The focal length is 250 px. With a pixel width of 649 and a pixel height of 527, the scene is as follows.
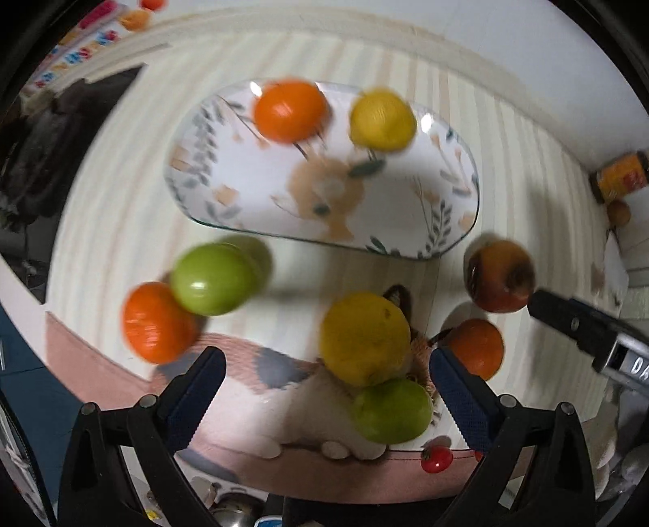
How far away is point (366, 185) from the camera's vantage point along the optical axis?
0.655ft

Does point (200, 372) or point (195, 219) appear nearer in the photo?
point (200, 372)

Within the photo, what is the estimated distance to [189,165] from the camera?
18.1cm

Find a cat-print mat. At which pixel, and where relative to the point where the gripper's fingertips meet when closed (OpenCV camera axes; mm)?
(264,388), offset (-51, 58, 55)

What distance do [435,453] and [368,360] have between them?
0.484ft

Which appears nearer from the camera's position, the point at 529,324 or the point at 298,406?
the point at 298,406

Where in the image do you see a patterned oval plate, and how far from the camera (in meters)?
(260, 202), 0.191 meters

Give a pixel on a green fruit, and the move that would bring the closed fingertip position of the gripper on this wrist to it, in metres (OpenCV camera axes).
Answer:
(210, 284), offset (-0.072, -0.029, 0.013)

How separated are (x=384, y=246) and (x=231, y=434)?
0.207m

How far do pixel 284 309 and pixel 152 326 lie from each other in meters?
0.103

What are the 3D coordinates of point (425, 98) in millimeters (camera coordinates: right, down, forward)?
(118, -213, 226)

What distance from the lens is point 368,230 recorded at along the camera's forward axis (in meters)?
0.189

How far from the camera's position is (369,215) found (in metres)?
0.196

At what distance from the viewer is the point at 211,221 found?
170 millimetres

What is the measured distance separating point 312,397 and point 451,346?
118mm

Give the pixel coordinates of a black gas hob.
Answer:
(37,163)

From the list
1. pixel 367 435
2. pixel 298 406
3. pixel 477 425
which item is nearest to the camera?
pixel 477 425

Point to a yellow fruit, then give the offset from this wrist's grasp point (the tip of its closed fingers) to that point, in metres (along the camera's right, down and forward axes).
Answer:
(382,119), offset (0.042, -0.152, 0.027)

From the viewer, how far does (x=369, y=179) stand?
201 mm

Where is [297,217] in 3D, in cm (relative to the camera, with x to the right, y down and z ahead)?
(-2.3, -4.5, 18.8)

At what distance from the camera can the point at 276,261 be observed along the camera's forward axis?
0.196 metres

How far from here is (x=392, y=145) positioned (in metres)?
0.173
